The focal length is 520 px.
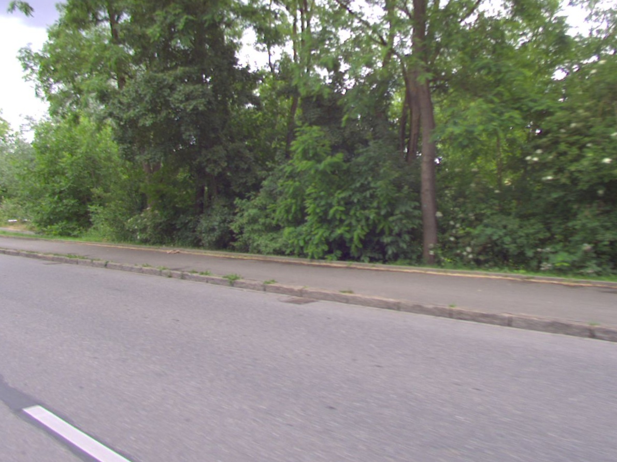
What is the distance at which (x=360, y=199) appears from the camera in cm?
1135

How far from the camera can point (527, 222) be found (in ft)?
33.8

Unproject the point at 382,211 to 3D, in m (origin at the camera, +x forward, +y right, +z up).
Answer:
(11.31, 1.63, 0.42)

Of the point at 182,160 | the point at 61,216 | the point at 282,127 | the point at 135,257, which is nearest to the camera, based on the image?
the point at 135,257

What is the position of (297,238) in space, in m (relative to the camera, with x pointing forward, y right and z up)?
(12.28, -0.26, -0.18)

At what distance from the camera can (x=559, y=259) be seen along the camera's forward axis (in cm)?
955

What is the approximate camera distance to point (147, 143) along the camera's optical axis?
1752 centimetres

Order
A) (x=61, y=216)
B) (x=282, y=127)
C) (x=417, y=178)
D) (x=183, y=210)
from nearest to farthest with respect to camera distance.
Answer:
1. (x=417, y=178)
2. (x=183, y=210)
3. (x=282, y=127)
4. (x=61, y=216)

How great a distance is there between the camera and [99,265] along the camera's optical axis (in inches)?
546

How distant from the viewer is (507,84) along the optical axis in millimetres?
9606

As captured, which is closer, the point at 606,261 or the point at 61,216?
the point at 606,261

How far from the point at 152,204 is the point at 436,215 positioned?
10.9 meters

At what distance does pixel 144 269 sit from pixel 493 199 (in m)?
8.17

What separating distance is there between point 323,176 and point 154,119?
4.73 meters

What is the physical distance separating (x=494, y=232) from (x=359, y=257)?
3034 millimetres

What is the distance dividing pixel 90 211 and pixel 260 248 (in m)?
14.6

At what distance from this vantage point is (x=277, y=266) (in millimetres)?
11897

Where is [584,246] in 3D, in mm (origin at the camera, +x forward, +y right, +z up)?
(9399, 5012, -274)

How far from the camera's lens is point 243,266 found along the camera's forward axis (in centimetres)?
1218

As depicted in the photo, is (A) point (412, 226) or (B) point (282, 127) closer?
(A) point (412, 226)

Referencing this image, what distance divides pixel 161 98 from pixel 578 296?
1041 centimetres

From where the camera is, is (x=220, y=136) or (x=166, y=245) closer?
(x=220, y=136)

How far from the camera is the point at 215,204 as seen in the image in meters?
16.4
